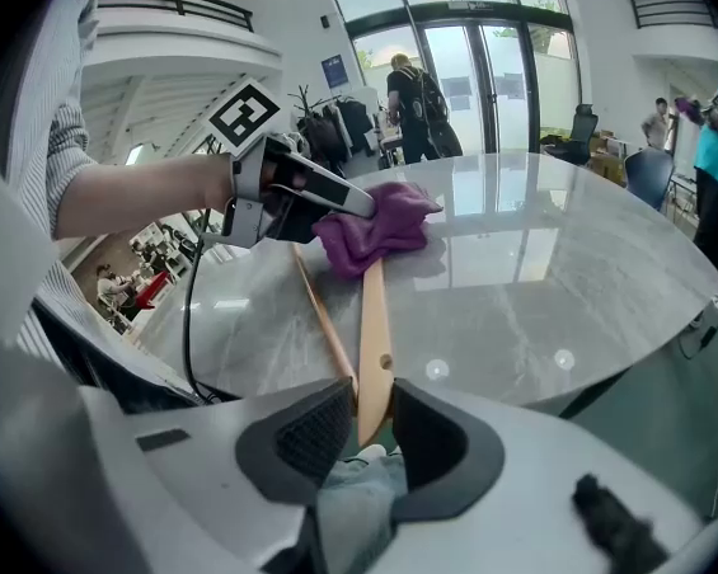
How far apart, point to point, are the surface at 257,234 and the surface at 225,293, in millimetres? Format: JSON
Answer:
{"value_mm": 172}
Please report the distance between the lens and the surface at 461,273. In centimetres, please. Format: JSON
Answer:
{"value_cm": 16.5}
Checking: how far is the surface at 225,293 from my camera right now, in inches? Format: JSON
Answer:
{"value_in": 11.4}
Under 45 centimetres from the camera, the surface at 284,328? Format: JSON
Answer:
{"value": true}
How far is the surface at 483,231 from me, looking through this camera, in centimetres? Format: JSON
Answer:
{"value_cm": 20.0}
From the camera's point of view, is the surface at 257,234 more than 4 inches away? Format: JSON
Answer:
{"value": true}
